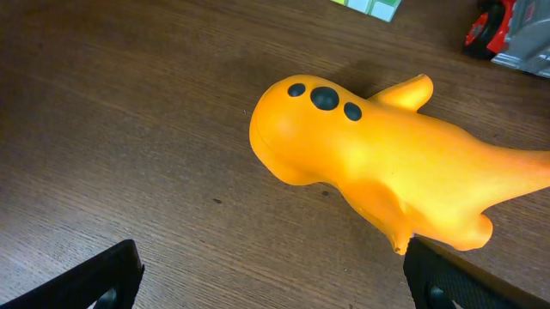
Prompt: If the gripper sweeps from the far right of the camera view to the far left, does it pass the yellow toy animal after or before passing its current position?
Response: before

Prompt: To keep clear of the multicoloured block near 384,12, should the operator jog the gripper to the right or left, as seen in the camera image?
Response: left

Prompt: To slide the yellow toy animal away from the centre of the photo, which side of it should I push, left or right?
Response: left

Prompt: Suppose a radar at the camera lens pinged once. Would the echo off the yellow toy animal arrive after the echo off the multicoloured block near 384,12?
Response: no

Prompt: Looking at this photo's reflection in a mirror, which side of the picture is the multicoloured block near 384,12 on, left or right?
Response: left

